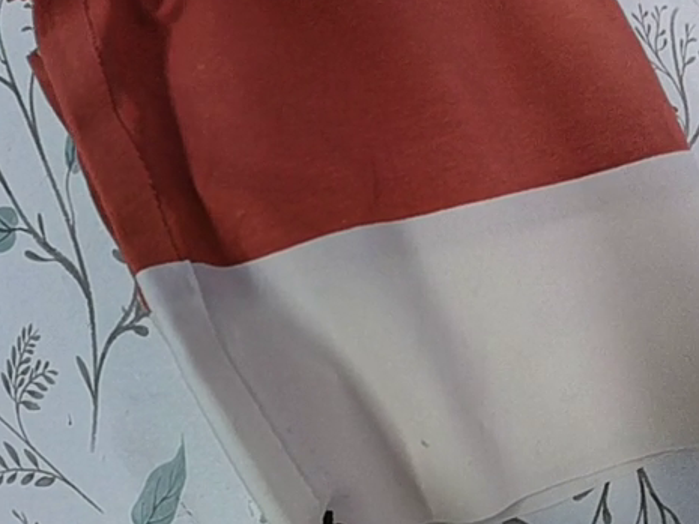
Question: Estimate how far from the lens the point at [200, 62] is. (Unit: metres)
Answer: About 0.125 m

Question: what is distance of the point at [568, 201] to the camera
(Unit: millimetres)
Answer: About 117 mm

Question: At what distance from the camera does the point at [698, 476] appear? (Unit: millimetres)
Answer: About 113 mm

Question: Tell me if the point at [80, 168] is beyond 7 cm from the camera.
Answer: Yep

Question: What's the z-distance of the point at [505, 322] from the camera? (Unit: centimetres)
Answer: About 11.7 cm

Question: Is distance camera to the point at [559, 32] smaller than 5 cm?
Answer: Nope

